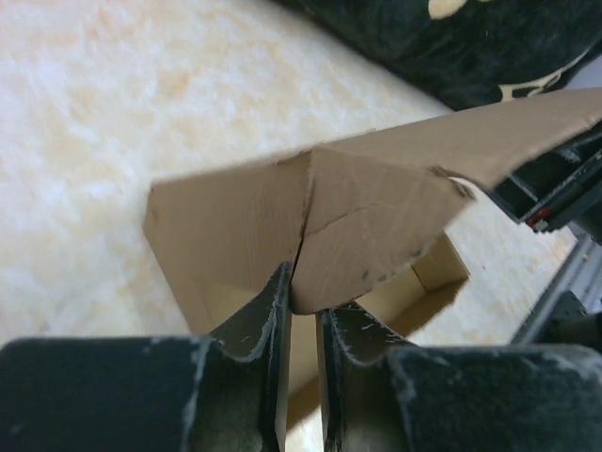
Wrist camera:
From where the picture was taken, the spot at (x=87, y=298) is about 10.5 in away.
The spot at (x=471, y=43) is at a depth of 19.4 in.
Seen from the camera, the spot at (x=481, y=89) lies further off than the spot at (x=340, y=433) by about 19.3 in.
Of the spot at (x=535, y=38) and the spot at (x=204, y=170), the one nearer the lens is the spot at (x=204, y=170).
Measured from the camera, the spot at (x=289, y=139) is 16.9 in away.
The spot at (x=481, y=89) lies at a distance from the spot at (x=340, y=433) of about 24.0 in.
